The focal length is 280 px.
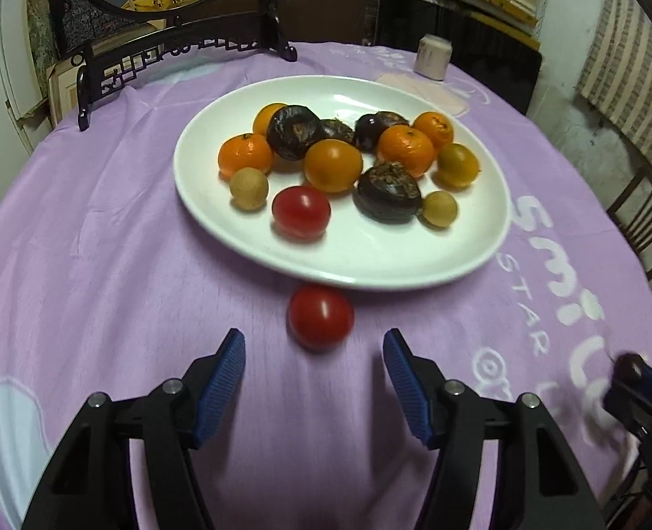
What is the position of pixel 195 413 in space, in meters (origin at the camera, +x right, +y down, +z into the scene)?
(-0.037, 0.043, 0.065)

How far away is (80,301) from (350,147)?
7.85 inches

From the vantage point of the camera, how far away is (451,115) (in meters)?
0.31

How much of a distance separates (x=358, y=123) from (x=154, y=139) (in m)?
0.20

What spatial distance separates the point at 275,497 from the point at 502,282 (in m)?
0.19

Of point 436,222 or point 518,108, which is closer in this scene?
point 436,222

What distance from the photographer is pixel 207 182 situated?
0.17 meters

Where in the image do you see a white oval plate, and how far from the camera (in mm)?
[359,264], 154 mm

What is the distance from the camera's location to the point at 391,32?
212.8cm

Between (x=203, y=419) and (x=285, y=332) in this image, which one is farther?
(x=285, y=332)

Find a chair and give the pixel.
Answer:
[643, 219]

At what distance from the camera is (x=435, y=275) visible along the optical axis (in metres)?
0.12

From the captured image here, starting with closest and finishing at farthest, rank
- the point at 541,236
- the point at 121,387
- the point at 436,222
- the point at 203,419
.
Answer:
1. the point at 203,419
2. the point at 121,387
3. the point at 436,222
4. the point at 541,236

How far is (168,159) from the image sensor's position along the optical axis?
0.657 feet

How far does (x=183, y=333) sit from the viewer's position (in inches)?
4.92

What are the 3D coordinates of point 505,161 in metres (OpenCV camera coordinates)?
(0.215, -0.121, 0.263)

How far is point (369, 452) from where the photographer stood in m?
0.10

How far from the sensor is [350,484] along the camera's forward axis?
0.10 meters

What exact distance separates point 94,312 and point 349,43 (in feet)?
4.06
